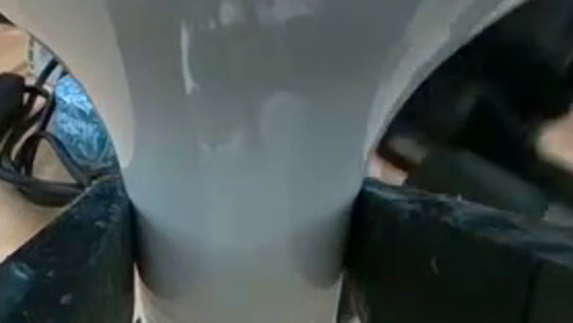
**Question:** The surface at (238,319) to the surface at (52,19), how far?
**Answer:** 5.5 cm

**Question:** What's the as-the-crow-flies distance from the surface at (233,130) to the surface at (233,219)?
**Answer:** 1.6 cm

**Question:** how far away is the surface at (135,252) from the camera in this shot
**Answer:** 10.3 cm

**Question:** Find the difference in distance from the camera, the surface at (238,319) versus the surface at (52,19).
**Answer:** 3.4 cm

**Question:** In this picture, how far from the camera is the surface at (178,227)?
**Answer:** 9.4 cm

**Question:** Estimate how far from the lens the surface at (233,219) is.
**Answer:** 9.1 cm

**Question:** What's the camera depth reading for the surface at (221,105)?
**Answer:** 7.6 cm

